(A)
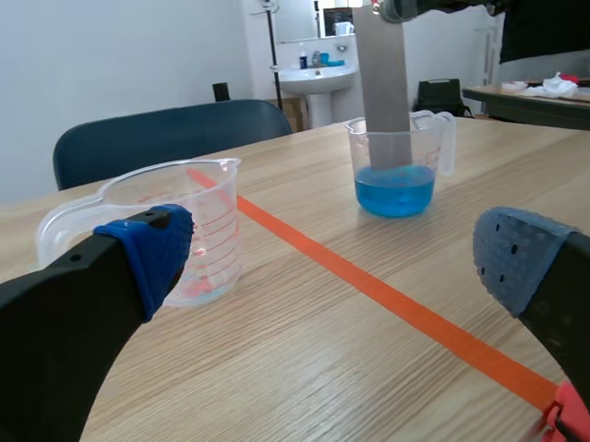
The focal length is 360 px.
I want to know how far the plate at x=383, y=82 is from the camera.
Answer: Roughly 0.330 m from the viewpoint.
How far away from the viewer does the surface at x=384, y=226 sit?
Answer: 0.344 m or so.
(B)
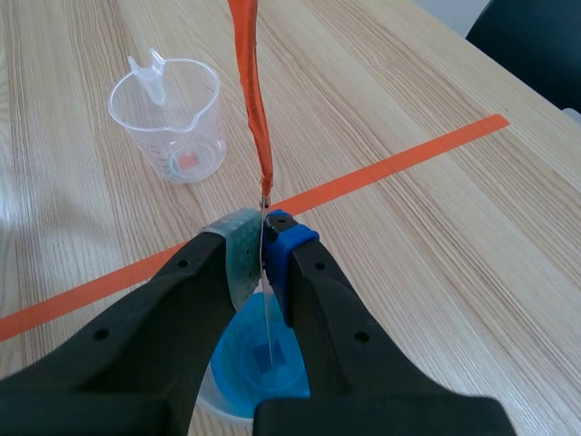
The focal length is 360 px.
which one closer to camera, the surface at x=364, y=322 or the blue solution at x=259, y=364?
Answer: The surface at x=364, y=322, it seems.
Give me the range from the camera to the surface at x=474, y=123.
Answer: About 0.379 m from the camera.
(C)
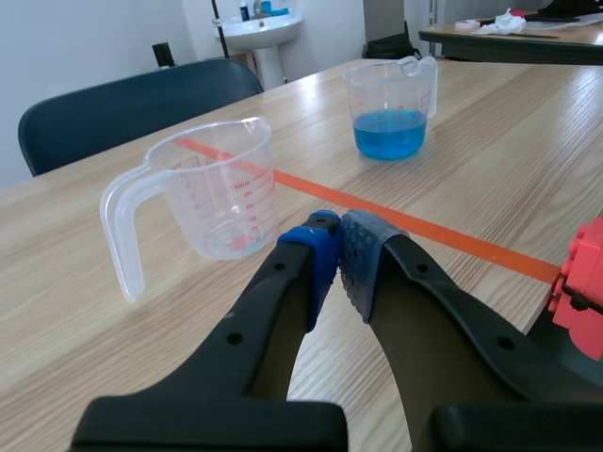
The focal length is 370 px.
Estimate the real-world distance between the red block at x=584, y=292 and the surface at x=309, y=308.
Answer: Approximately 0.180 m.
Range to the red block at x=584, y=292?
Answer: Roughly 0.203 m.
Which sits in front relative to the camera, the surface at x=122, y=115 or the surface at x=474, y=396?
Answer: Closer: the surface at x=474, y=396
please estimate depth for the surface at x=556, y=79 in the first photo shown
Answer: The camera is 0.783 m from the surface at x=556, y=79 in the first photo shown.
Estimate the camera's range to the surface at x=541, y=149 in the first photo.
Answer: Roughly 0.511 m from the viewpoint.
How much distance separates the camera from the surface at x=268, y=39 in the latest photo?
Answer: 2.231 m.
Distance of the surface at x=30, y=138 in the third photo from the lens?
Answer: 0.568 m, roughly.
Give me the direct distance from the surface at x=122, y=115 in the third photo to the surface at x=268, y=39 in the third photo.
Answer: Roughly 1.860 m in a straight line.
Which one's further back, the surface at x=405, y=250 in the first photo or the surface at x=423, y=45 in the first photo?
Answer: It's the surface at x=423, y=45 in the first photo.
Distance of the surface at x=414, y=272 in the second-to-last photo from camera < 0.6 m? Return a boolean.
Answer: True
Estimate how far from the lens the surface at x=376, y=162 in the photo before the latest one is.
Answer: I'd estimate 0.358 m.
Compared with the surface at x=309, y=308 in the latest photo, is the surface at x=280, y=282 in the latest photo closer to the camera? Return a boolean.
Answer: True
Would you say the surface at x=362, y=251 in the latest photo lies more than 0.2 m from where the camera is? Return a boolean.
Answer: False
